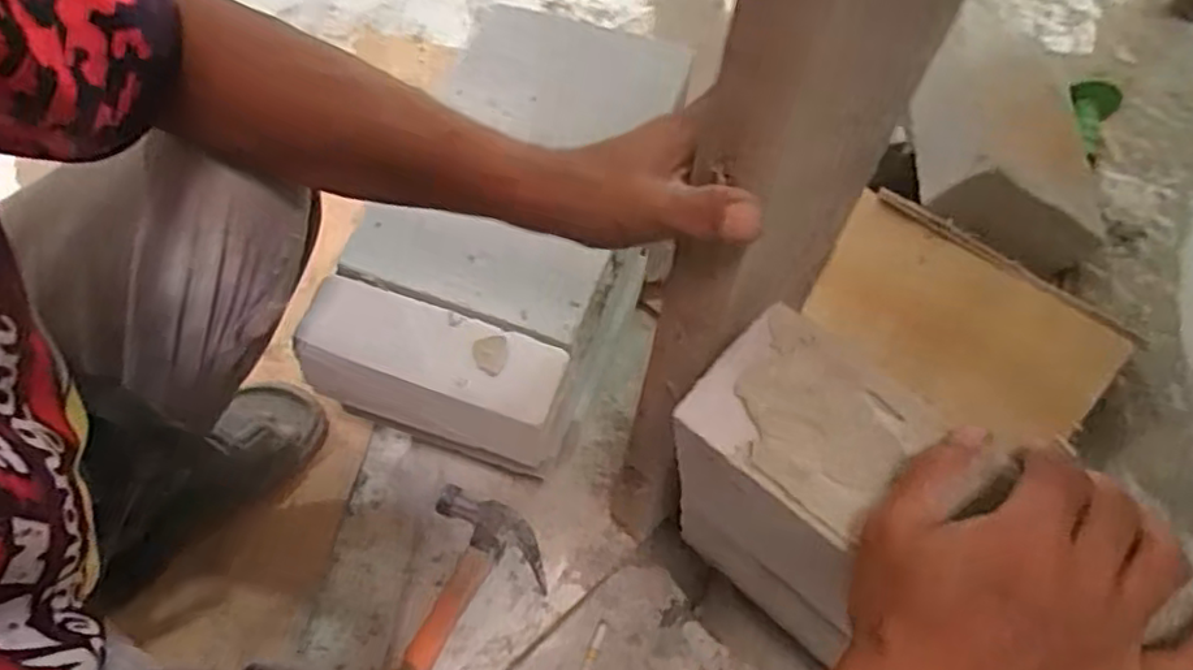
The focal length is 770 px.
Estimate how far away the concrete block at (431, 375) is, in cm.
60.0
